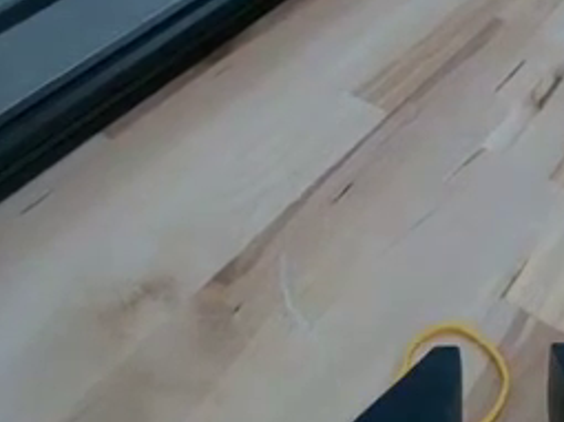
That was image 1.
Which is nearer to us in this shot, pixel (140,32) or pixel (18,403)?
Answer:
Of pixel (18,403) and pixel (140,32), the one nearer the lens is pixel (18,403).
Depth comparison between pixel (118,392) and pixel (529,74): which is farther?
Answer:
Looking at pixel (118,392) and pixel (529,74), the one further back is pixel (529,74).
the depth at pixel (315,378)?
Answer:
The depth of pixel (315,378) is 9.6 inches.
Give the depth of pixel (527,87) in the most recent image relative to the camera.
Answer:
Pixel (527,87) in the most recent image is at a depth of 12.8 inches.
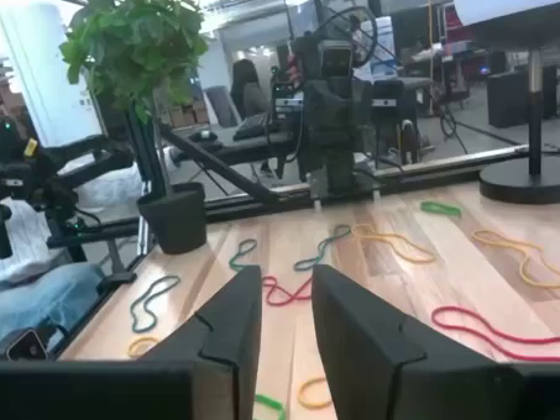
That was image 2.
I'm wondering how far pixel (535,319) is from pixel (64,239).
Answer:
The direct distance between pixel (64,239) and pixel (535,319) works out to 32.1 inches.
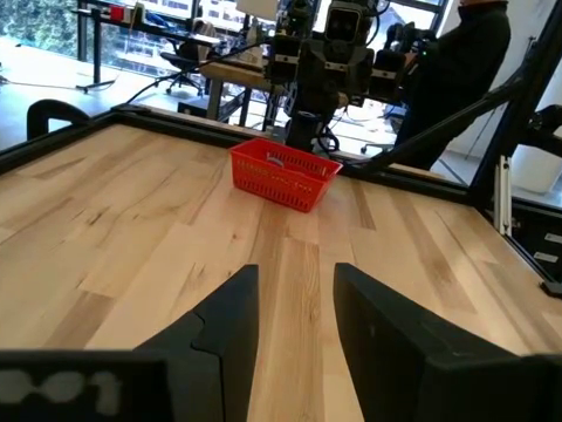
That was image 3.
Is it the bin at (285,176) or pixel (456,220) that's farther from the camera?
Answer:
Out of the bin at (285,176) and pixel (456,220), the one further from the camera is pixel (456,220).
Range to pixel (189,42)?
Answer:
The distance between the lens and pixel (189,42) is 124.7 inches.
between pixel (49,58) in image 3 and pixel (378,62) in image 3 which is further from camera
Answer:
Between pixel (49,58) in image 3 and pixel (378,62) in image 3, the one lying at greater depth is pixel (49,58) in image 3.
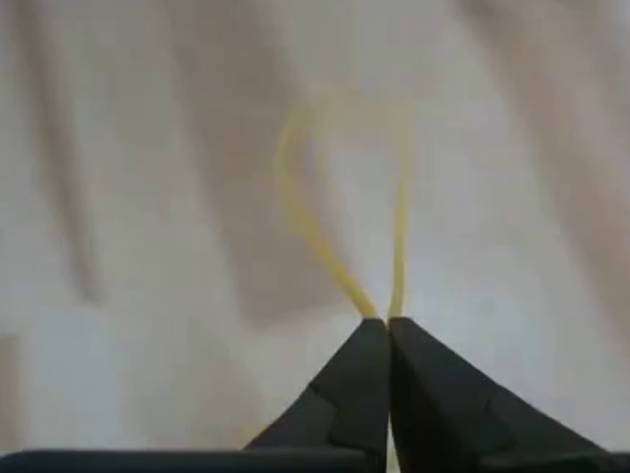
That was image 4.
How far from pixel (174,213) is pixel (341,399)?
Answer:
Measured point to point, pixel (341,399) and pixel (174,213) are 5.7 inches apart.
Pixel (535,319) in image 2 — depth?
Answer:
Along the camera's viewing axis, pixel (535,319) in image 2 is 14.6 inches out.
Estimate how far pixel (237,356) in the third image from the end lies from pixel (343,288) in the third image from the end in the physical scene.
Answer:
In the real scene, pixel (343,288) in the third image from the end and pixel (237,356) in the third image from the end are separated by 1.4 inches, point to point.
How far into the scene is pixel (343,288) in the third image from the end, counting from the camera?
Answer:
Seen from the camera, pixel (343,288) in the third image from the end lies at a depth of 3.6 inches.
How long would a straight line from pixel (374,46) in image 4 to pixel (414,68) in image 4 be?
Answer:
The straight-line distance between pixel (374,46) in image 4 and pixel (414,68) in image 4 is 0.8 inches.
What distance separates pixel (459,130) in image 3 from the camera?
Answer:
Pixel (459,130) in image 3 has a depth from the camera of 28.9 inches.
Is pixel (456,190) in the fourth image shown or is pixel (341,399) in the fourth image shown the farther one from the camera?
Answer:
Between pixel (456,190) in the fourth image shown and pixel (341,399) in the fourth image shown, the greater distance from the camera belongs to pixel (456,190) in the fourth image shown.
